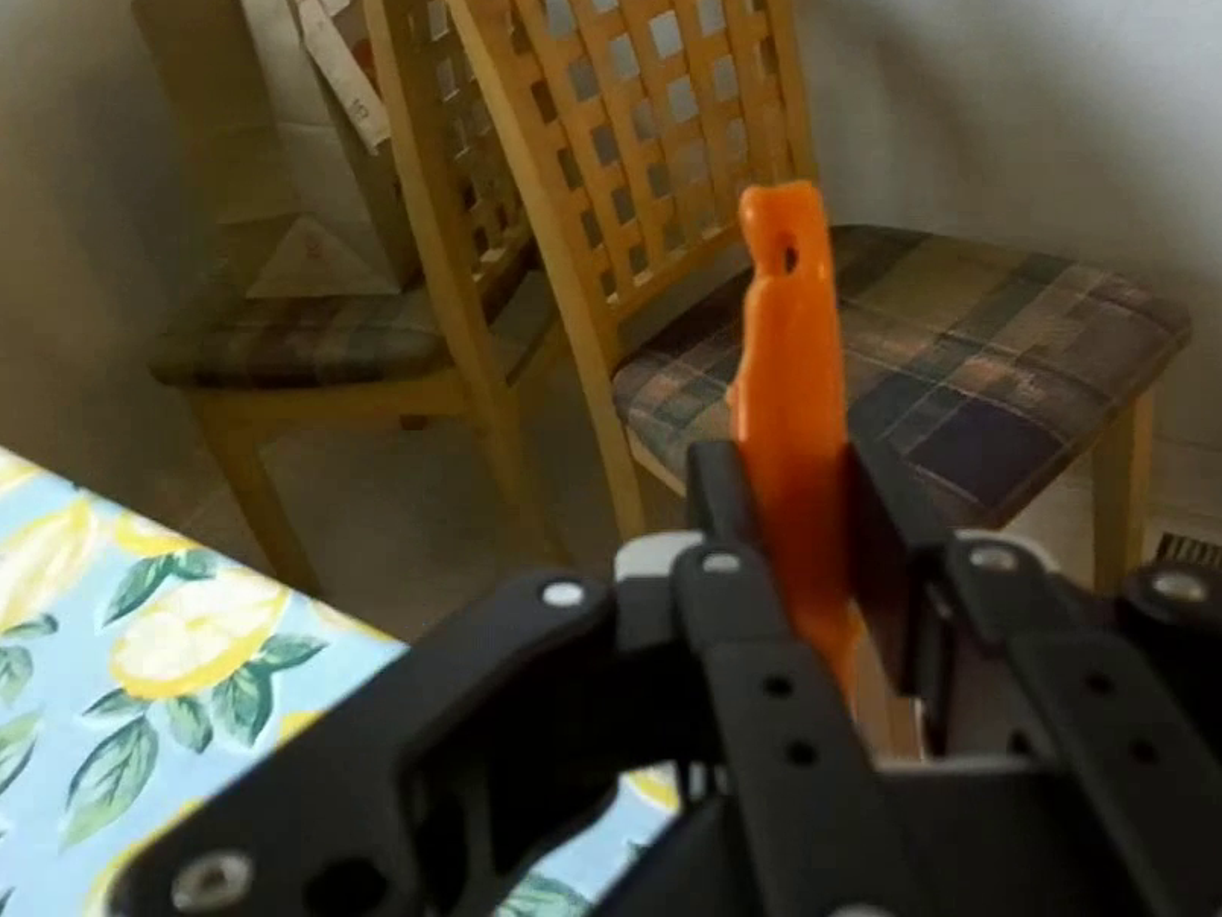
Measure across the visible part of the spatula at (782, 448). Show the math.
Physical span ~ 1.5 cm
Edge pixels: (739, 451), (845, 444)
Span in the image = sqrt((845 - 739)**2 + (451 - 444)**2) = 106 px
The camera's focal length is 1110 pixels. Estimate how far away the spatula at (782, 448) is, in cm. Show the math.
Depth = focal length * physical span / span in the image = 1110 * 1.5 / 106 = 15.7 cm
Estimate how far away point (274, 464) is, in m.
1.895
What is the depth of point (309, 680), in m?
0.464
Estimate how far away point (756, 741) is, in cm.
9.0
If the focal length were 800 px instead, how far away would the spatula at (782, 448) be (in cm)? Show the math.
Depth = focal length * physical span / span in the image = 800 * 1.5 / 106 = 11.3 cm
